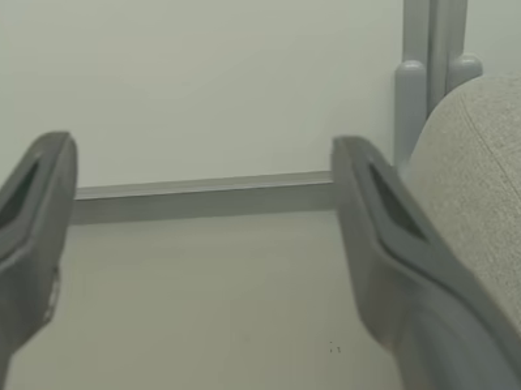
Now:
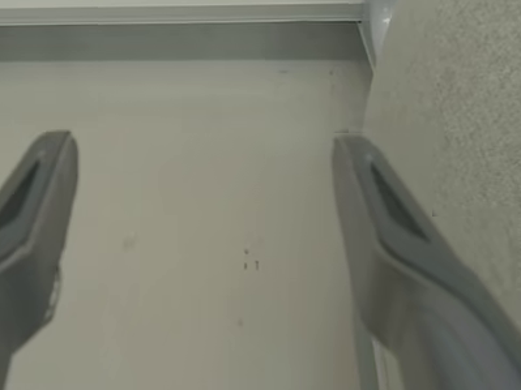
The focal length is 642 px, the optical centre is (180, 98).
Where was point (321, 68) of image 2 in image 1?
hidden
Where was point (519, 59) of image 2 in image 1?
[452, 196]
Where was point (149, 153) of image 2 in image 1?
[252, 280]
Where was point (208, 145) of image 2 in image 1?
[293, 272]
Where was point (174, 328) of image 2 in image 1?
out of view
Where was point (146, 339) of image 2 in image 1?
out of view
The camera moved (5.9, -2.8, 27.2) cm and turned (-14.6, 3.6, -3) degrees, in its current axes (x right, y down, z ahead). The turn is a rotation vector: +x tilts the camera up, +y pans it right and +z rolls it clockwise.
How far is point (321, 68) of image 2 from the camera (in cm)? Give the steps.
Match in image 1: hidden, so can't triangulate
Depth by eye ~ 64.4 cm
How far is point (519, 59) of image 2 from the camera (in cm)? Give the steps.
Match in image 1: (452, 196)
Lens distortion: small
Corrected for the turn = (452, 196) rotated by (14.6, -3.6, 3) degrees = (402, 44)
Parallax in x = 402 - 519 = -117 px
Pixels from centre = 402 - 180 = 222 px
Depth = (focal length * move right - pixels from centre * move ahead) / parallax = (642 * 5.9 - 222 * 27.2) / (-117) = (3787.8 - 6038.4) / (-117) = -2250.6 / (-117) = 19.2 cm
